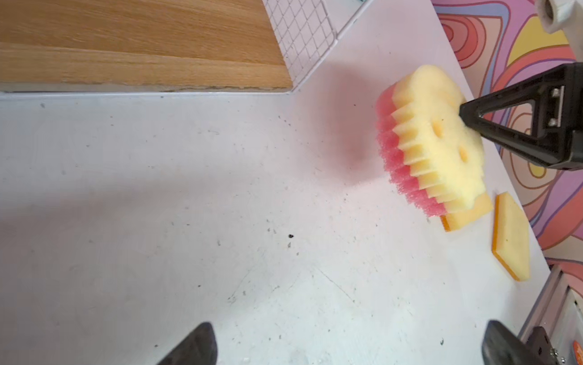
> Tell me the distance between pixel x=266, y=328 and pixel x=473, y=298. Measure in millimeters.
277 millimeters
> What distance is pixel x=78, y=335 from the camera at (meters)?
0.175 meters
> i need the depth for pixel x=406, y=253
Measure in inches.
12.1 inches
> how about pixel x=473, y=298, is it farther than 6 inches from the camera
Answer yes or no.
Yes
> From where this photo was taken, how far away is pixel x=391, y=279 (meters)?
0.288 meters
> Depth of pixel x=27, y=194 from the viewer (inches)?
7.2 inches
